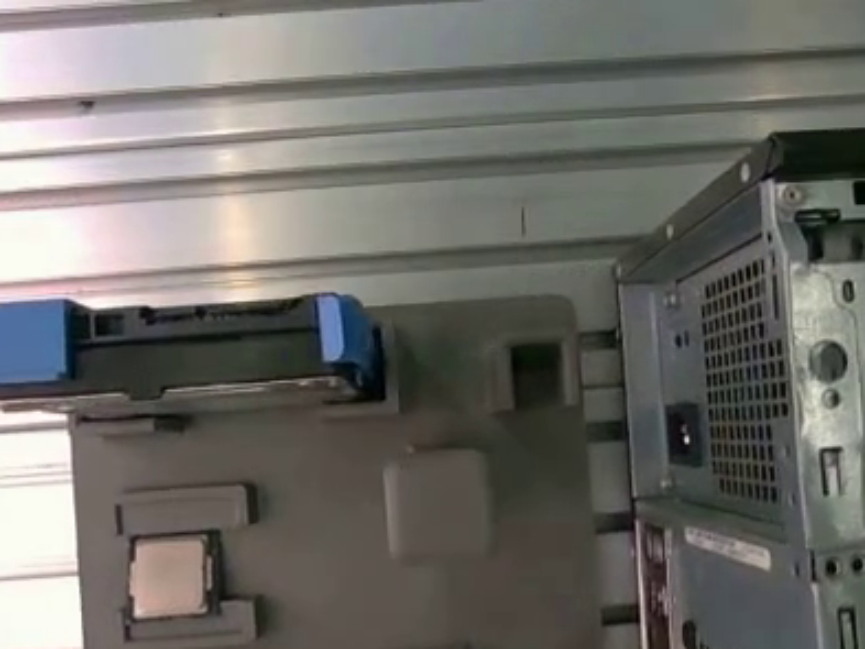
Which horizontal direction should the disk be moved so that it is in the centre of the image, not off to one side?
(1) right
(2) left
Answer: 1
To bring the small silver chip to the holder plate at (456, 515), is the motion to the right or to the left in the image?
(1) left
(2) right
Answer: 2
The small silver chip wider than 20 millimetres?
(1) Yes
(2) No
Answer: 1
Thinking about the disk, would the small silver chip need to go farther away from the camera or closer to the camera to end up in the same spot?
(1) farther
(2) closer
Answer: 2
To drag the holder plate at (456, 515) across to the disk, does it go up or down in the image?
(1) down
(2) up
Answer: 2
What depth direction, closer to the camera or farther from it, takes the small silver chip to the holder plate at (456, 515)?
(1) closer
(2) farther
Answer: 1
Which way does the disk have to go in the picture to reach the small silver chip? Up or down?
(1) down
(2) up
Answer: 1
